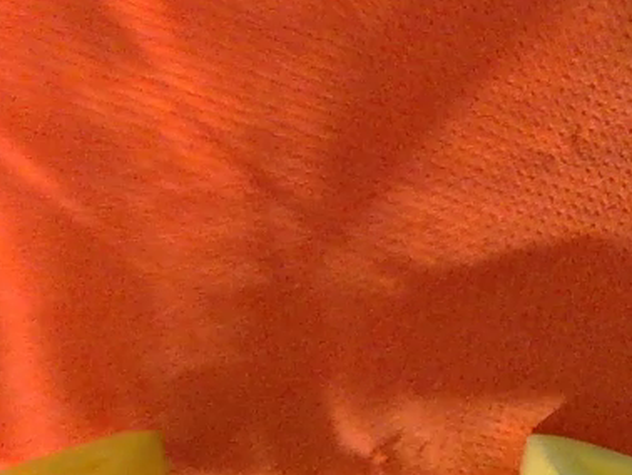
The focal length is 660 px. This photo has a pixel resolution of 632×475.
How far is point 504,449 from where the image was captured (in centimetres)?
9.1

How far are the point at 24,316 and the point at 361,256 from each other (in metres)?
0.050

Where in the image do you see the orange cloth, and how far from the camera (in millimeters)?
(305, 127), 86 millimeters

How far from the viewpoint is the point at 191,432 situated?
9.6cm

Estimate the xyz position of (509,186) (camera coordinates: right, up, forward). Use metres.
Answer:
(0.025, 0.007, 0.084)

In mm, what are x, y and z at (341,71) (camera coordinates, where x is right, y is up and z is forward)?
(3, 21, 84)

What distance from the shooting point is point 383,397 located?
0.092 metres

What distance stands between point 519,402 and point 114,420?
0.191 ft

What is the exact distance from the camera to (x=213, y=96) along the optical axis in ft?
0.281

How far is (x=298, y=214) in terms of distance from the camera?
89 millimetres

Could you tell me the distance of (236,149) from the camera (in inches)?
3.42

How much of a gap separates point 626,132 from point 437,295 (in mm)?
32

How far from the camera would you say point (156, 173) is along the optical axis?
0.089 meters

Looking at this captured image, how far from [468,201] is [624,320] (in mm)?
27

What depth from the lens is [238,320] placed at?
94 millimetres
